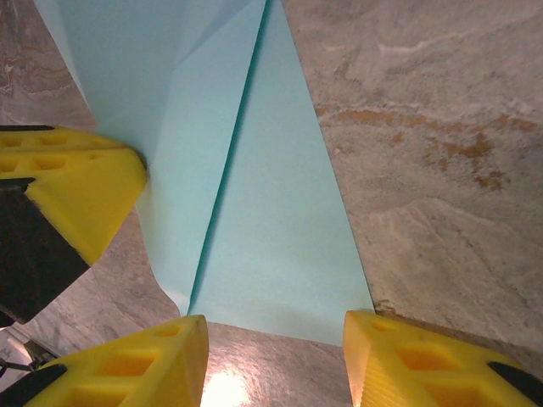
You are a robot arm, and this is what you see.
Would the gripper still be short of the paper seen at (249,242) after advancing 6 centimeters in the direction it points? Reply YES or NO.
NO

How much up or down, in gripper terms, separates the jaws' aim from the paper seen at (249,242)?
up by 1.2 centimeters

how far left-right is the paper seen at (249,242) relative to the hand
left by 0.9 centimeters

